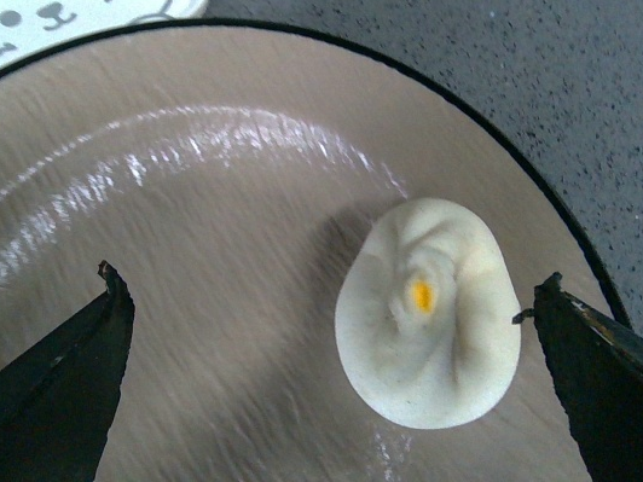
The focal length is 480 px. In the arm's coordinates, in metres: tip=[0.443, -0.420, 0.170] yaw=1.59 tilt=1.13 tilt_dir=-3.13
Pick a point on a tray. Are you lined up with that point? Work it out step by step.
Tray: pixel (22, 11)
Where the gripper would land, going straight down: (308, 365)
Offset right in the picture: about -0.134 m
Offset up in the picture: about 0.162 m
Picture right, in the arm's axes = (cos(yaw), sin(yaw)) = (cos(1.59), sin(1.59)) = (-0.019, 1.000)
Picture up, in the arm's axes = (-sin(yaw), cos(yaw)) = (-1.000, -0.019)
Move = offset right * picture right + offset up * picture up = -0.134 * (-0.019, 1.000) + 0.162 * (-1.000, -0.019) = (-0.159, -0.137) m
Target = tip + move = (0.443, -0.420) + (-0.159, -0.137) = (0.284, -0.557) m
Distance to move = sqrt((-0.159)^2 + (-0.137)^2) = 0.210 m
Lined up (within 0.02 m)? 0.210 >= 0.02, so no
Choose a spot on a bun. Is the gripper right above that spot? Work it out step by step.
Bun: pixel (427, 313)
Where the gripper would land, going straight down: (308, 365)
Offset right in the picture: about 0.028 m
Offset up in the picture: about 0.005 m
Picture right, in the arm's axes = (cos(yaw), sin(yaw)) = (cos(1.59), sin(1.59)) = (-0.019, 1.000)
Picture up, in the arm's axes = (-sin(yaw), cos(yaw)) = (-1.000, -0.019)
Move = offset right * picture right + offset up * picture up = 0.028 * (-0.019, 1.000) + 0.005 * (-1.000, -0.019) = (-0.006, 0.028) m
Target = tip + move = (0.443, -0.420) + (-0.006, 0.028) = (0.437, -0.392) m
Distance to move = sqrt((-0.006)^2 + 0.028^2) = 0.029 m
Lined up (within 0.02 m)? 0.029 >= 0.02, so no
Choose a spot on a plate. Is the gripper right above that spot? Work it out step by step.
Plate: pixel (202, 216)
Where the gripper would land, going straight down: (308, 365)
Offset right in the picture: about -0.034 m
Offset up in the picture: about 0.046 m
Picture right, in the arm's axes = (cos(yaw), sin(yaw)) = (cos(1.59), sin(1.59)) = (-0.019, 1.000)
Picture up, in the arm's axes = (-sin(yaw), cos(yaw)) = (-1.000, -0.019)
Move = offset right * picture right + offset up * picture up = -0.034 * (-0.019, 1.000) + 0.046 * (-1.000, -0.019) = (-0.045, -0.035) m
Target = tip + move = (0.443, -0.420) + (-0.045, -0.035) = (0.398, -0.455) m
Distance to move = sqrt((-0.045)^2 + (-0.035)^2) = 0.057 m
Lined up (within 0.02 m)? 0.057 >= 0.02, so no
